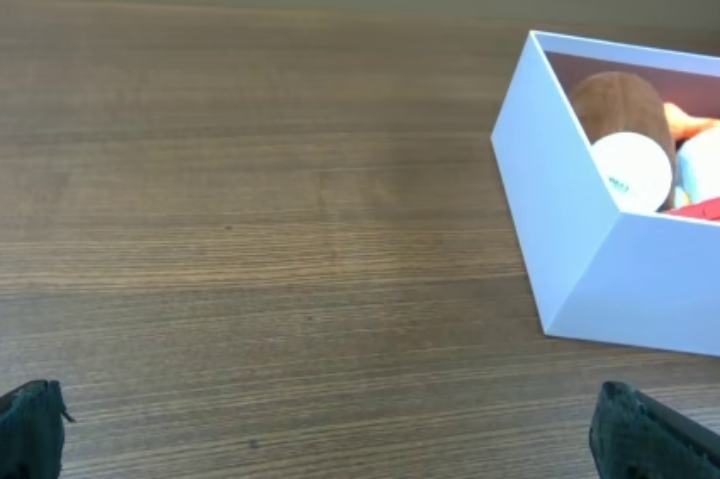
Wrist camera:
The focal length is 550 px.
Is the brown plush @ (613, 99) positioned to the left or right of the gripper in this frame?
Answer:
right
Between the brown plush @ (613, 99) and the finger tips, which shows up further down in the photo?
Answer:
the finger tips
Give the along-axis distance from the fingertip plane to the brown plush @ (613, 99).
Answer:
approx. 26.4 centimetres
